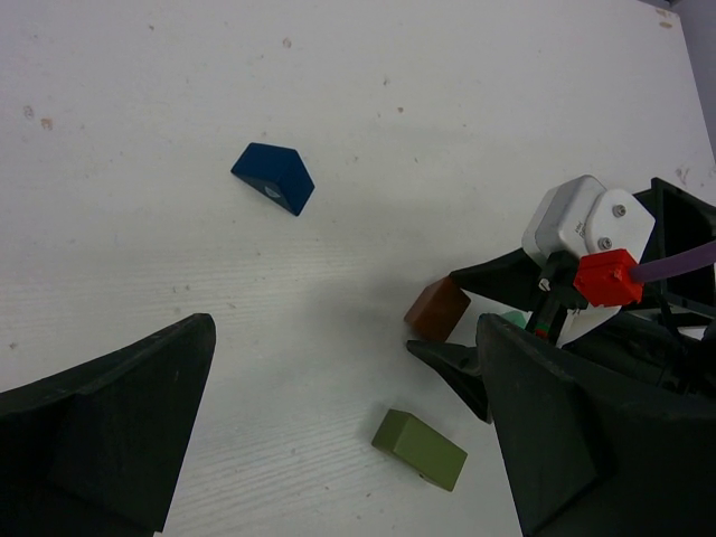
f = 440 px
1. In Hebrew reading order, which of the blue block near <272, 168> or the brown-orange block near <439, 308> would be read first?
The brown-orange block.
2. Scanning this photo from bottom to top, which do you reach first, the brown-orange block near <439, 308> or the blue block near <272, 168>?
The brown-orange block.
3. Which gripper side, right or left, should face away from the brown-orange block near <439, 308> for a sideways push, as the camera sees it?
Left.
